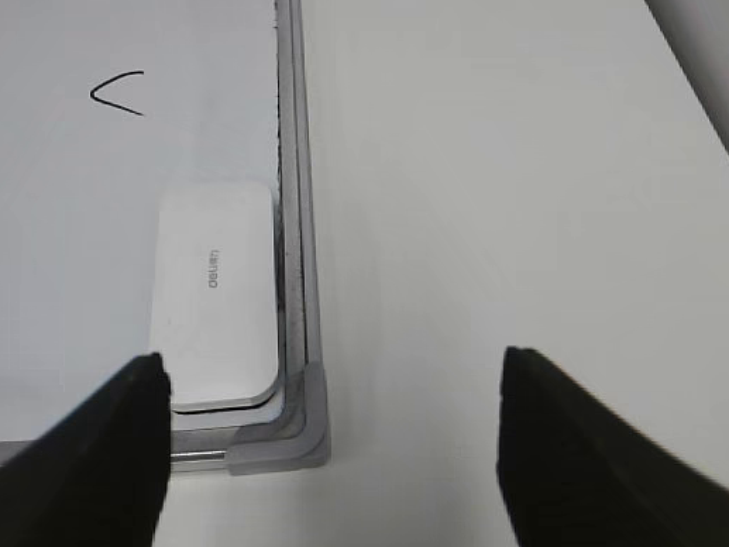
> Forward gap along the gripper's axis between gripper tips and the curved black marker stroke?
39.2 cm
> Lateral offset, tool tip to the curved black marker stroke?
left: 14.1 cm
